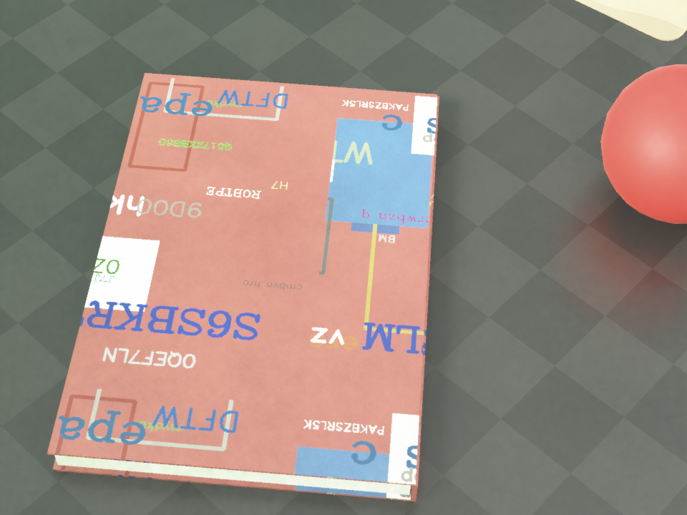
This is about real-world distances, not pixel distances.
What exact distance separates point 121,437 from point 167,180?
0.418 ft

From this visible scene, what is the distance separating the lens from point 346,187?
55.4cm

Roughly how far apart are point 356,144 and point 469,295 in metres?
0.088

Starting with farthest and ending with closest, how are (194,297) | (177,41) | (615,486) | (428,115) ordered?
(177,41) → (428,115) → (194,297) → (615,486)

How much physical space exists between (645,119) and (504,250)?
8.1cm

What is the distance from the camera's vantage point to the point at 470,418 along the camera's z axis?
50.0cm

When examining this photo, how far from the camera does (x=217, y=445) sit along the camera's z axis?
0.475m

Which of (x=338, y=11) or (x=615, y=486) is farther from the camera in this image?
(x=338, y=11)

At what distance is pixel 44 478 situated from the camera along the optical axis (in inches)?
18.93

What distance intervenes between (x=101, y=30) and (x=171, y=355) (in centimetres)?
20.7

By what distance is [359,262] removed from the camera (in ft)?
1.735

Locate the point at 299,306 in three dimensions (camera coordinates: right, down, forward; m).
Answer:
(-0.018, 0.020, 0.515)

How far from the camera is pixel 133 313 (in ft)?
1.677

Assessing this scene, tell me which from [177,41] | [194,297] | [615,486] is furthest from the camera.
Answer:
[177,41]

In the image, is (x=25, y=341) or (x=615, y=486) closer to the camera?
(x=615, y=486)

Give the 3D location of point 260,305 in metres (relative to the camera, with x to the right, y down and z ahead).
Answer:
(-0.034, 0.019, 0.515)

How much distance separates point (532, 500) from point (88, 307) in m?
0.190

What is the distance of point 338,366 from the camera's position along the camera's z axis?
49.8cm

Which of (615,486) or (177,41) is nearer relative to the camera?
(615,486)

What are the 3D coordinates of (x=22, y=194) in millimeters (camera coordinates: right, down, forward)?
(-142, -28, 566)

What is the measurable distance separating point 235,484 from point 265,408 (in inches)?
1.21

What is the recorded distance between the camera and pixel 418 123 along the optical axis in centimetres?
57.8

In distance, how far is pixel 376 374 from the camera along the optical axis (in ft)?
1.627
